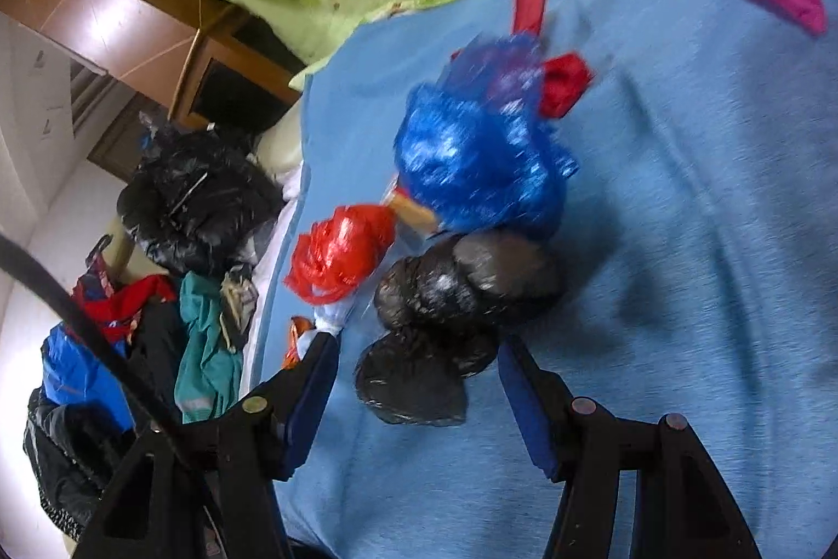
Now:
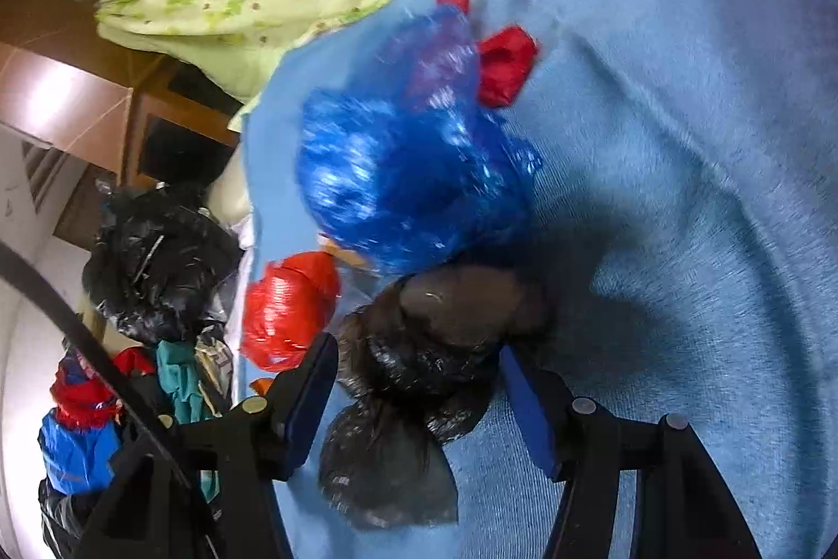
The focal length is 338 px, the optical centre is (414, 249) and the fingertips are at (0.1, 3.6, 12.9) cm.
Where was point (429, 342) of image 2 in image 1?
[468, 286]
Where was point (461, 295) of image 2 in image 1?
[498, 255]
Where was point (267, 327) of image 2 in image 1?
[326, 259]
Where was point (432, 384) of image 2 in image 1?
[461, 325]
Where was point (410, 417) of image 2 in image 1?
[440, 344]
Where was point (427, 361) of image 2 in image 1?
[463, 301]
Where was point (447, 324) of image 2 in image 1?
[483, 275]
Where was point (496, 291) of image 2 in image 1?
[523, 257]
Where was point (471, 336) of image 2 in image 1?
[499, 287]
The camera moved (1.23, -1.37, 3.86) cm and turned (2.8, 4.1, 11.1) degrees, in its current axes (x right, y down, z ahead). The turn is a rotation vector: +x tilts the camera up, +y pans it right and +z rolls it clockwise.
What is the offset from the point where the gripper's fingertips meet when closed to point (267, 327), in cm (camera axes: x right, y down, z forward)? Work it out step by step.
Match in image 1: (326, 259)
Lens distortion: too large to triangulate
Depth by eye ~ 17.3 cm
Right of the camera ~ -8.2 cm
Down from the camera ~ 4.3 cm
Offset = (right, down, depth) - fingertips = (-8.2, 4.3, 17.3) - (0.1, 3.6, 12.9) = (-8.3, 0.7, 4.4) cm
Between the fingers? no
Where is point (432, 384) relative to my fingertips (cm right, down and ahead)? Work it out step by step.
Match in image 1: (461, 325)
Lens distortion: too large to triangulate
Depth by eye ~ 11.5 cm
Right of the camera ~ 0.7 cm
Down from the camera ~ 4.8 cm
Offset = (right, down, depth) - fingertips = (0.7, 4.8, 11.5) - (0.1, 3.6, 12.9) = (0.6, 1.2, -1.4) cm
Between the fingers? yes
